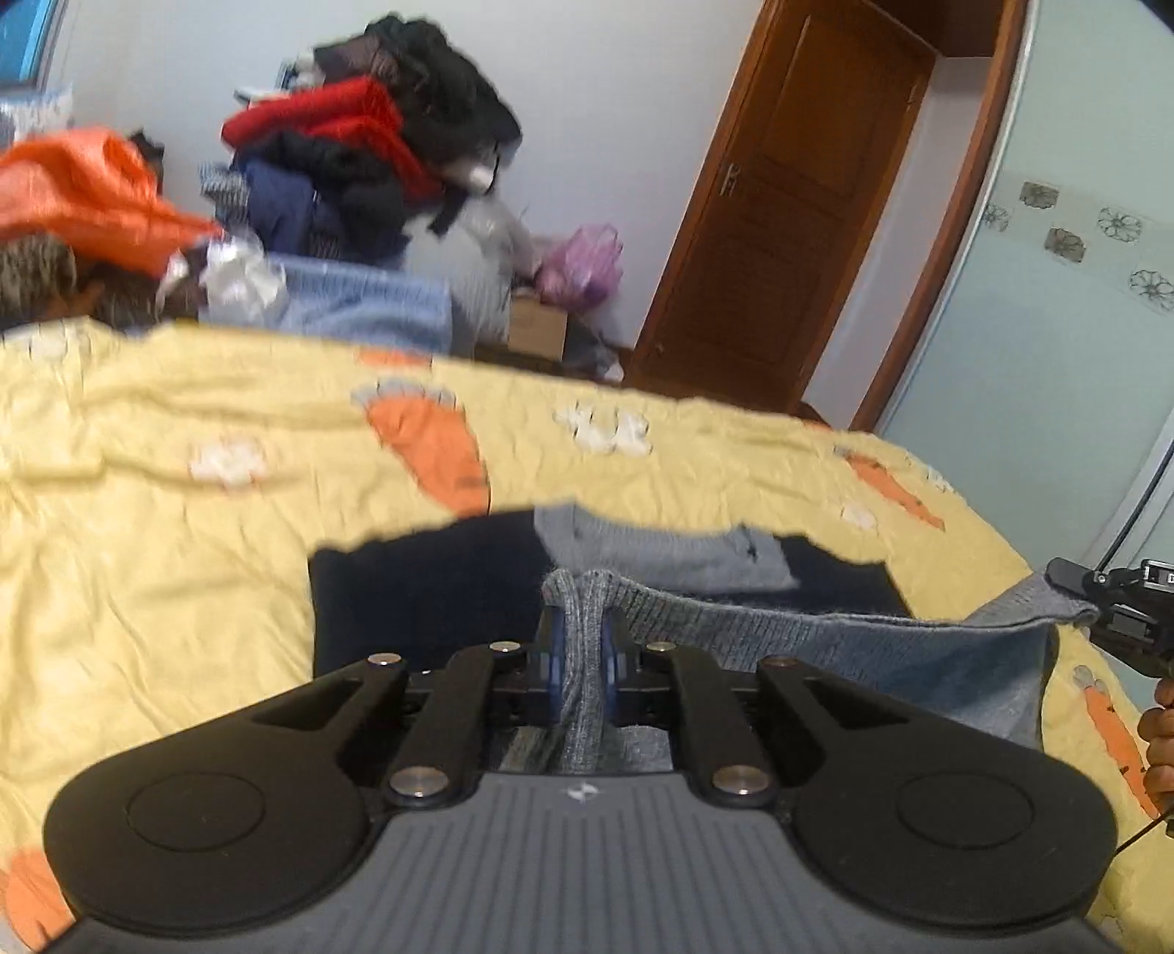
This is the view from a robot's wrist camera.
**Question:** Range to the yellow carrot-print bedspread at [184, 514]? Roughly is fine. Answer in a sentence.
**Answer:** I'd say 0.3 metres.

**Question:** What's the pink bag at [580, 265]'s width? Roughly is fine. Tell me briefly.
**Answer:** Best guess: 0.3 metres.

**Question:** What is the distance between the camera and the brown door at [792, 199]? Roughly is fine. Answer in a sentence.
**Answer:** It's roughly 2.0 metres from the lens.

